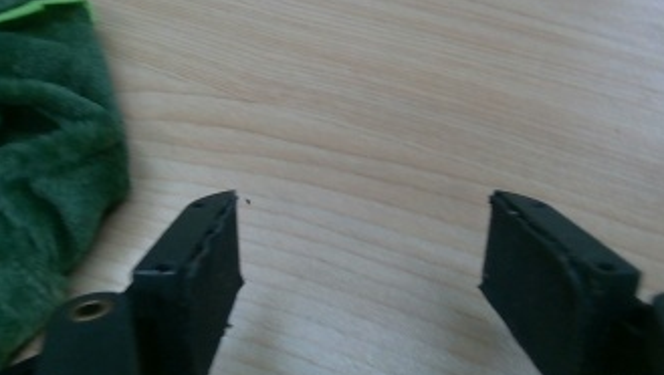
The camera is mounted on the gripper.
Operator: Determine whether point (178, 39) is positioned farther from the camera than point (654, 222).
A) No
B) Yes
Robot: B
Operator: I need to know which of point (138, 273) and point (172, 113) is farther from the camera.
A) point (138, 273)
B) point (172, 113)
Robot: B
Operator: From where this photo was taken, how far away is point (594, 3)?
A) 128 mm
B) 385 mm
C) 185 mm
D) 267 mm
Robot: C
Operator: What's the depth to point (162, 55)?
A) 87 mm
B) 352 mm
C) 175 mm
Robot: C
